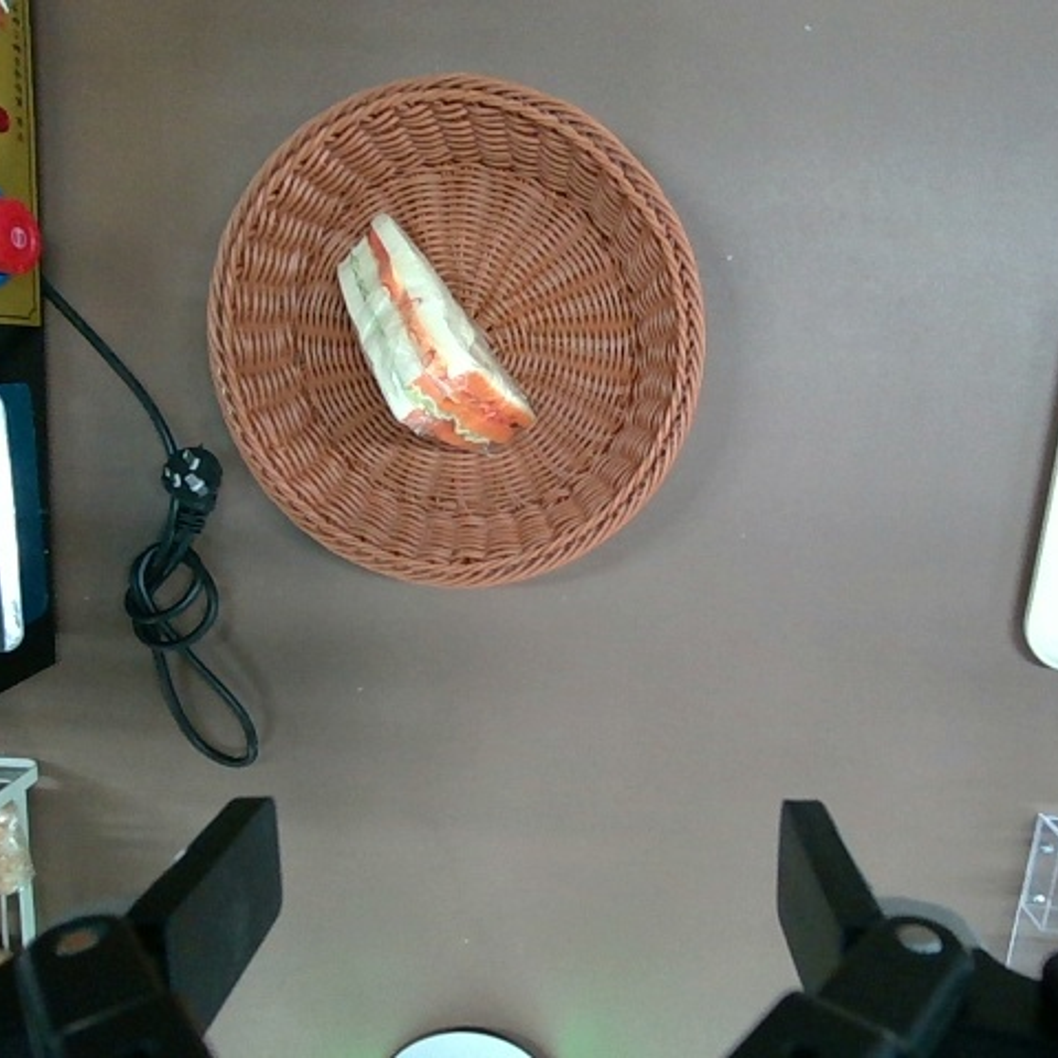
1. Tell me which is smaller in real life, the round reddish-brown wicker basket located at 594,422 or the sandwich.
sandwich
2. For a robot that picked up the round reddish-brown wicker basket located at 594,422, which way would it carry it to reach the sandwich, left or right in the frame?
left
